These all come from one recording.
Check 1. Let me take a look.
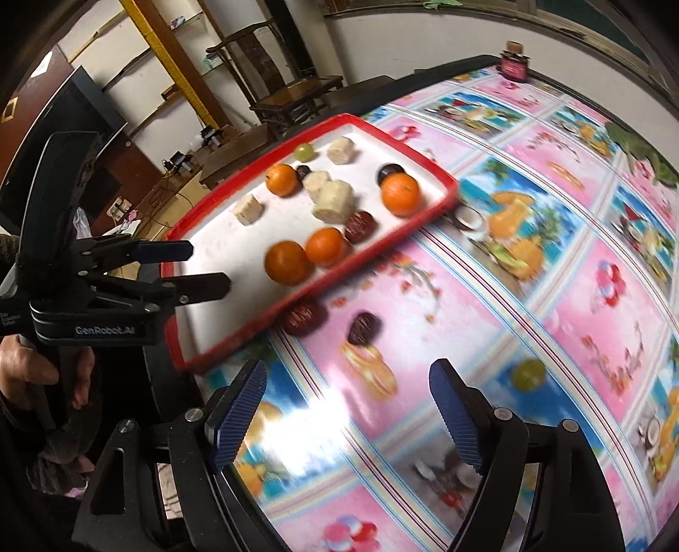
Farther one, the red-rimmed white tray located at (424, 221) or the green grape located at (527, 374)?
The red-rimmed white tray is more distant.
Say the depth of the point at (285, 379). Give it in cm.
It's 19.4 cm away.
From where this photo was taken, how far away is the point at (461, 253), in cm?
I'd say 20.0 cm.
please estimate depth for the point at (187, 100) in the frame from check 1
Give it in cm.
Estimated at 121.1 cm.
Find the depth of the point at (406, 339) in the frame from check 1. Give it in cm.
18.4 cm or so.
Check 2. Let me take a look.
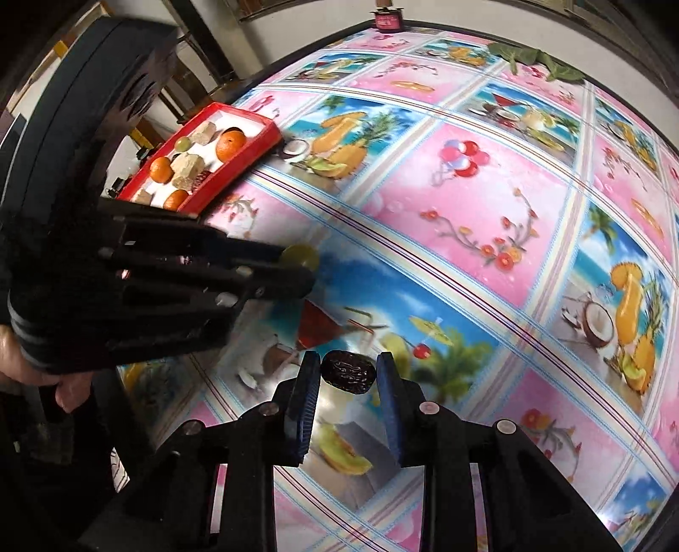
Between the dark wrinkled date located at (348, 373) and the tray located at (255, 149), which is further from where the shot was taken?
Probably the tray.
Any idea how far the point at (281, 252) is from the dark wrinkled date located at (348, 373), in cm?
Roughly 8.2 cm in a straight line.
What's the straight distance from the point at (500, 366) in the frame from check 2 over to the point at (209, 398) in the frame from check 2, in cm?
Looks like 18.7 cm.
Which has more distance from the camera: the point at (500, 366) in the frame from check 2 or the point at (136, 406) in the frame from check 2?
Probably the point at (136, 406) in the frame from check 2.
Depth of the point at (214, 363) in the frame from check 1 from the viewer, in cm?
Close to 21.0 cm.
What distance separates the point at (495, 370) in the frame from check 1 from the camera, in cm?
15.6 cm from the camera.
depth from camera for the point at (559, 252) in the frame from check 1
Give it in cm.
Depth: 17.2 cm.
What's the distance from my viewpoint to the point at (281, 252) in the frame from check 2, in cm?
Roughly 15.5 cm.
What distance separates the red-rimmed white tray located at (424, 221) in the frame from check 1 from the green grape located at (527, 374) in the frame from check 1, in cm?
Somewhere around 14.2 cm.
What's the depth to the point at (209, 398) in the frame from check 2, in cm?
Its depth is about 15.5 cm.
